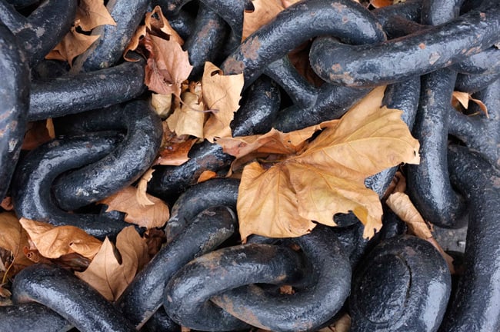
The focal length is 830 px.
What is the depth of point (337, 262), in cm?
65.8
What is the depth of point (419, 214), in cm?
72.1
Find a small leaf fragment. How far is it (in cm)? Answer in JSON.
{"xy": [60, 239], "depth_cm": 69.9}
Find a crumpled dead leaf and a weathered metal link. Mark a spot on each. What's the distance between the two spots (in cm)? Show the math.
Crumpled dead leaf: pixel (328, 174), depth: about 67.7 cm
Weathered metal link: pixel (214, 153), depth: about 72.9 cm
Offset across the image: about 9.7 cm
Depth offset = 72.9 - 67.7 = 5.2 cm
Total distance = sqrt(offset across the image^2 + depth offset^2) = sqrt(9.7^2 + 5.2^2) = 11.0 cm
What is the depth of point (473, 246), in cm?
67.6
